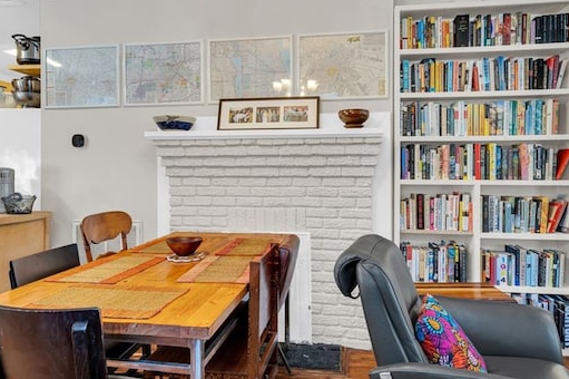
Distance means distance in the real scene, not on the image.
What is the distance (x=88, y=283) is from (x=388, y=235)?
188 cm

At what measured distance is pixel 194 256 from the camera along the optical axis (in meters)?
1.98

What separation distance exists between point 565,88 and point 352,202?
1.55 m

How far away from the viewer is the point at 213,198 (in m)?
2.87

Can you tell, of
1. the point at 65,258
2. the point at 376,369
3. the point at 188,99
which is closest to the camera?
the point at 376,369

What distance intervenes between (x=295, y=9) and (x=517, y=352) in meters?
2.43

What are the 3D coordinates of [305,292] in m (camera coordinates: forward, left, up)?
(2.75, -0.14, -0.70)

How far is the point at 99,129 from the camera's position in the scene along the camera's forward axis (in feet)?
10.1

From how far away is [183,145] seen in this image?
2795 millimetres

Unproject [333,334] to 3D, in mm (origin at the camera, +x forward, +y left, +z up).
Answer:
(2771, -334, -985)

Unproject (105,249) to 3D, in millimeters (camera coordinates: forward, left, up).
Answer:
(3147, 1389, -459)

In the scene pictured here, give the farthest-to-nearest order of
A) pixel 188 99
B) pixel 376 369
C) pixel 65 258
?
pixel 188 99, pixel 65 258, pixel 376 369

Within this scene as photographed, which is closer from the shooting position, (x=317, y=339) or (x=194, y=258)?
(x=194, y=258)

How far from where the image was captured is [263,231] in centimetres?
283

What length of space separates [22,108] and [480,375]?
362 cm

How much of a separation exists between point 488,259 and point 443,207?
44 cm

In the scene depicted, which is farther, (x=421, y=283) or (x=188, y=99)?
(x=188, y=99)

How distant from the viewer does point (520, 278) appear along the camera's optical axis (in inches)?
105

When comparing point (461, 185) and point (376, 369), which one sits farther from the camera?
point (461, 185)

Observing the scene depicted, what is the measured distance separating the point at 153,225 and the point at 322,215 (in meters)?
1.28

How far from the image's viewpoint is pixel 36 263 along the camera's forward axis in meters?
1.70

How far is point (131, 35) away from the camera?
3013 mm

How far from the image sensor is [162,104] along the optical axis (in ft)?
9.79
